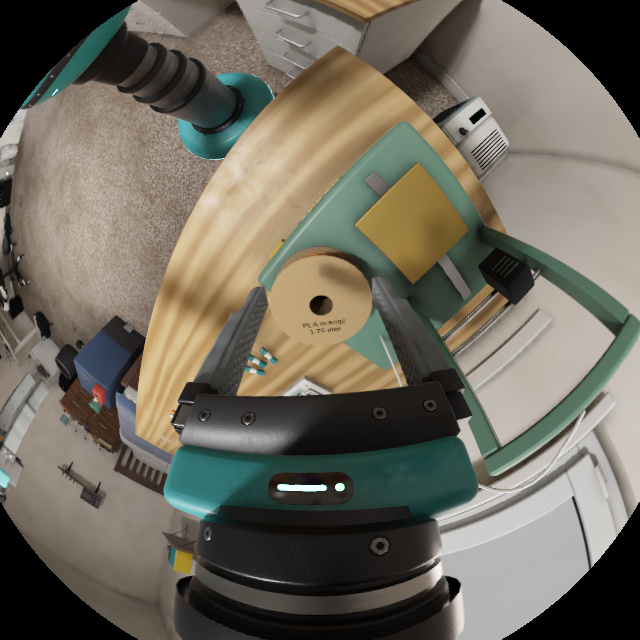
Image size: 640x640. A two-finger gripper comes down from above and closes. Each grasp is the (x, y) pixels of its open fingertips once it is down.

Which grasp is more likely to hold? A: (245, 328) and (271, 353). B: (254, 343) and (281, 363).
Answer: B

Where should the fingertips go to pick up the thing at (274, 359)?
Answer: [[256, 341], [280, 365]]

